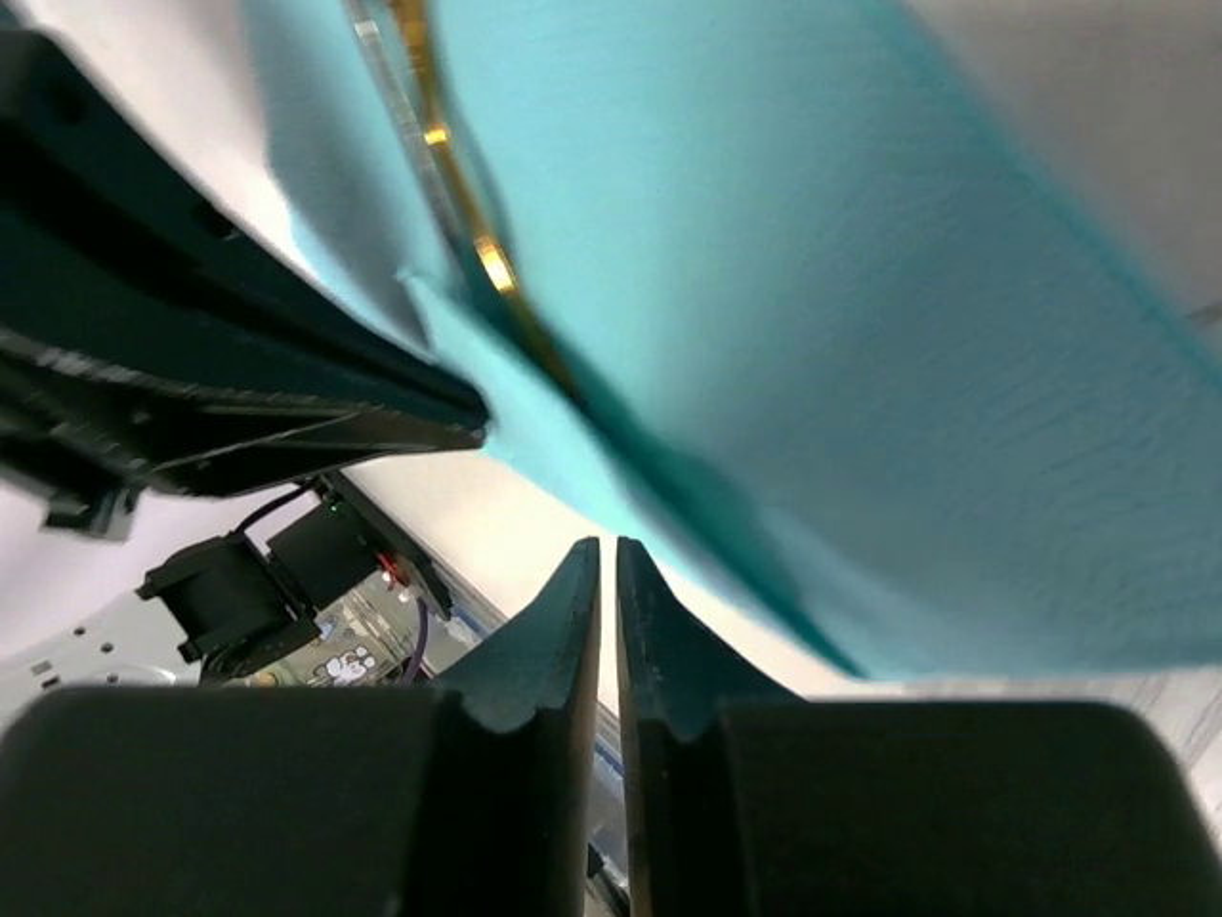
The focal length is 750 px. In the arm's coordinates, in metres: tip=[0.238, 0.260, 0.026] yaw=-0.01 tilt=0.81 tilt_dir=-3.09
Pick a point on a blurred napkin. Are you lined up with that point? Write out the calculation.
Blurred napkin: pixel (841, 306)
Spot straight below the gripper: (678, 497)
Offset right in the image ~ 0.023 m
Offset up in the image ~ 0.067 m
Image right, in the arm's axes = (cos(yaw), sin(yaw)) = (cos(-0.01), sin(-0.01)) = (1.000, -0.010)
Image up, in the arm's axes = (-sin(yaw), cos(yaw)) = (0.010, 1.000)
Move = offset right * image right + offset up * image up = 0.023 * (1.000, -0.010) + 0.067 * (0.010, 1.000) = (0.024, 0.067) m
Target = tip + move = (0.238, 0.260) + (0.024, 0.067) = (0.262, 0.327) m
Length of the move = sqrt(0.024**2 + 0.067**2) = 0.071 m
Lined up (within 0.02 m)? 0.071 >= 0.02, so no
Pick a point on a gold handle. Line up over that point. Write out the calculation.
Gold handle: pixel (453, 178)
Spot straight below the gripper: (678, 497)
Offset right in the image ~ -0.066 m
Offset up in the image ~ 0.044 m
Image right, in the arm's axes = (cos(yaw), sin(yaw)) = (cos(-0.01), sin(-0.01)) = (1.000, -0.010)
Image up, in the arm's axes = (-sin(yaw), cos(yaw)) = (0.010, 1.000)
Move = offset right * image right + offset up * image up = -0.066 * (1.000, -0.010) + 0.044 * (0.010, 1.000) = (-0.066, 0.045) m
Target = tip + move = (0.238, 0.260) + (-0.066, 0.045) = (0.172, 0.305) m
Length of the move = sqrt((-0.066)**2 + 0.045**2) = 0.080 m
Lined up already (within 0.02 m)? 0.080 >= 0.02, so no
